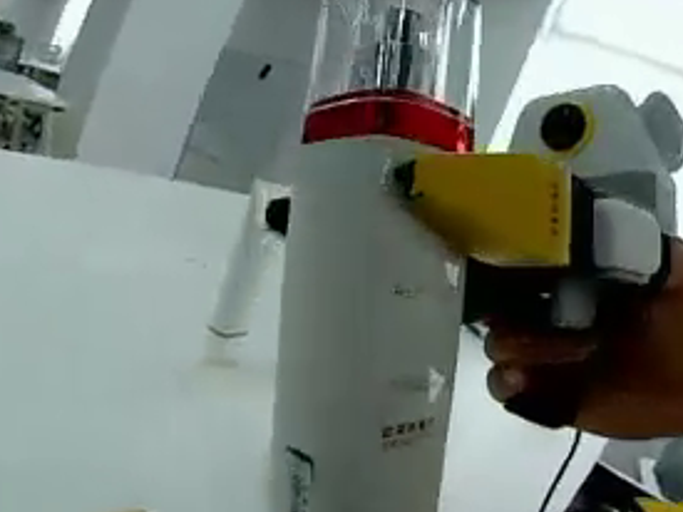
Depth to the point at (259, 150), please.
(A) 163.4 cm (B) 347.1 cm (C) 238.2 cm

(B)

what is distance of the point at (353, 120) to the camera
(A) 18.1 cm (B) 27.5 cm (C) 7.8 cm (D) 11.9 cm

(D)

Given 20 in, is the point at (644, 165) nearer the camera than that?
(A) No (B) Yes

(B)

